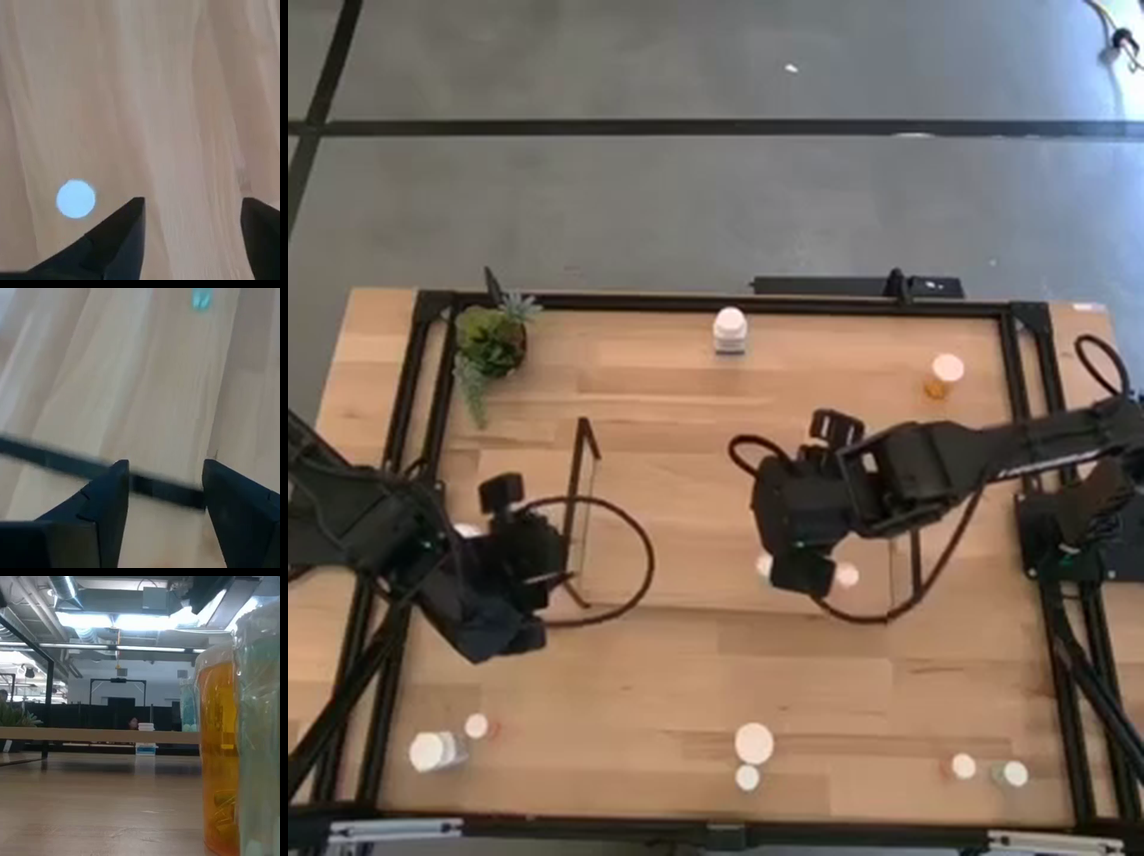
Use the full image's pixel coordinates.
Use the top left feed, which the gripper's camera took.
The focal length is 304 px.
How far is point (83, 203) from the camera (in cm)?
21.1
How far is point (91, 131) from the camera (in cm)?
27.7
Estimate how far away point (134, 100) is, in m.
0.288
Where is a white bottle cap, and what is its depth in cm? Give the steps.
Position in the image: (76, 198)
Endpoints: (56, 198), (96, 198)
Size in pixels = 96 - 56 = 40 px
True size ≈ 2.7 cm
Depth = focal length × true size / size in pixels = 304 × 2.7 / 40 = 20.5 cm
